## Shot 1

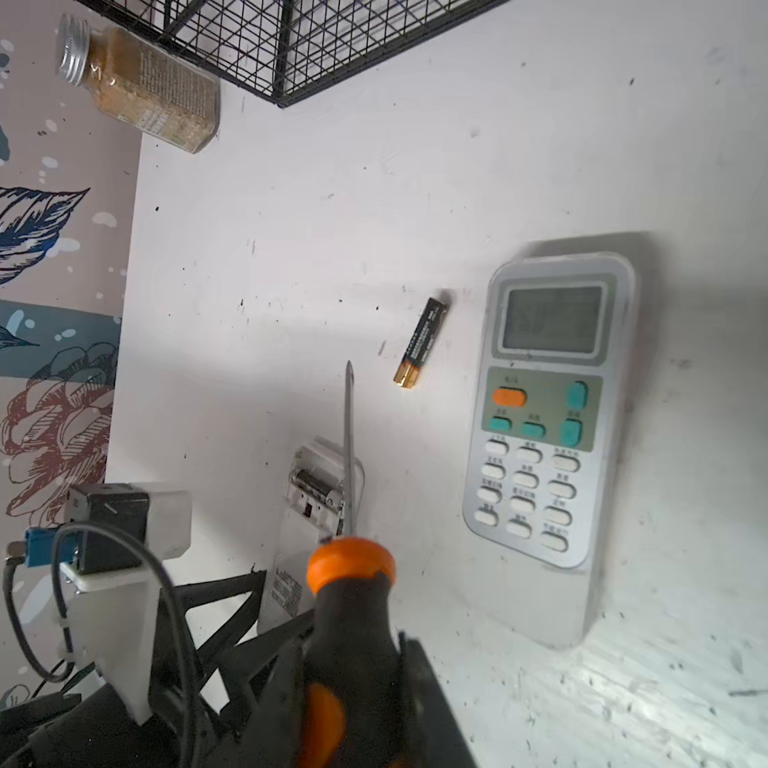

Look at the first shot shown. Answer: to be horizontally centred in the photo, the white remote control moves left.
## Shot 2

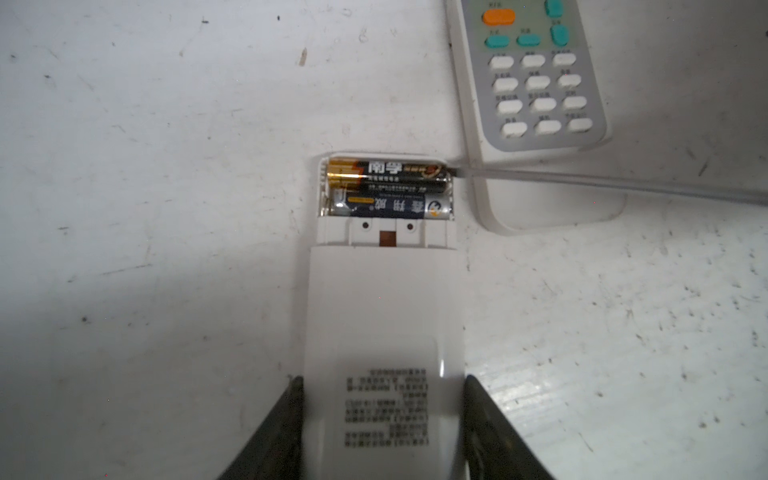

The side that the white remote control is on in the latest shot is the right.
